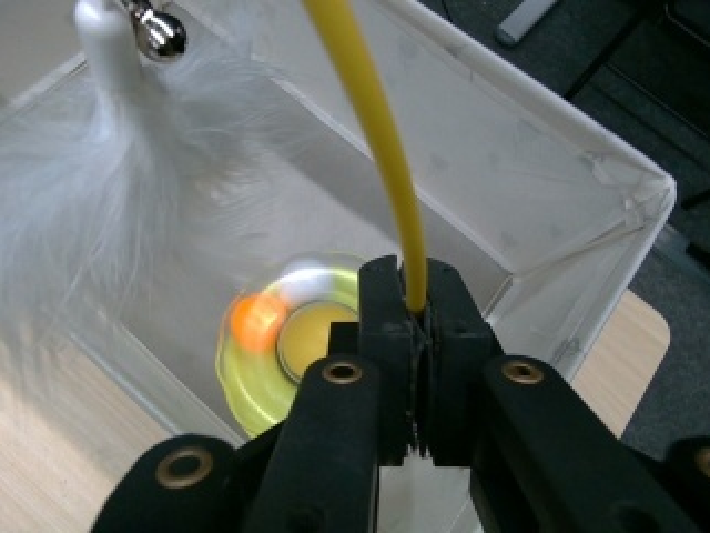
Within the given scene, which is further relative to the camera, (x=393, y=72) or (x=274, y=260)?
(x=274, y=260)

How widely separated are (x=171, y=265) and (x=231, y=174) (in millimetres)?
100

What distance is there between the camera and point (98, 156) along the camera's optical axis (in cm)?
43.9

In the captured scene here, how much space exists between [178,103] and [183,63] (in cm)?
4.7

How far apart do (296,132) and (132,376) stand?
26.3cm

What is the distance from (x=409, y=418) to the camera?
0.09 meters

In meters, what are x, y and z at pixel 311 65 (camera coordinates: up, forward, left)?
(0.183, 0.438, 0.039)

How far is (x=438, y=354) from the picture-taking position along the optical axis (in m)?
0.08

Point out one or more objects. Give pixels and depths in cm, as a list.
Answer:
- white feather [69, 189]: 42.7 cm
- white fabric box [602, 167]: 30.0 cm

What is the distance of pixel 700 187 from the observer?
4.124 feet

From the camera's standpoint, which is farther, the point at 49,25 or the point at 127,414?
the point at 49,25

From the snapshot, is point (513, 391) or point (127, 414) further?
point (127, 414)

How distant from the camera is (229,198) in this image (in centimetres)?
44.2

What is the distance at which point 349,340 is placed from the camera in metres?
0.09

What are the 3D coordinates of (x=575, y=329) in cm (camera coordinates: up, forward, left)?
(-3.4, 25.9, -12.0)

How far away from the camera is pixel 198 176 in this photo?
445mm

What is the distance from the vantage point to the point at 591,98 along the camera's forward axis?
1307 millimetres

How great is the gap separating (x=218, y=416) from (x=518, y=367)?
35.6 cm
